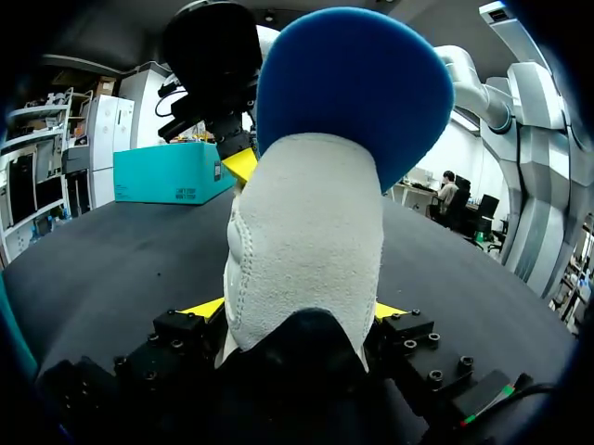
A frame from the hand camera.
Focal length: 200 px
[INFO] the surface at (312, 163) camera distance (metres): 0.06
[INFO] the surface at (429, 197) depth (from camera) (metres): 2.97
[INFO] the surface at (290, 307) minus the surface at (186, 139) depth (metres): -2.70
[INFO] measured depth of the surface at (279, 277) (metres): 0.05
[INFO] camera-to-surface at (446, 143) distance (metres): 2.94
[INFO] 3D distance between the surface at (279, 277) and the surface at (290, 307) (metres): 0.01
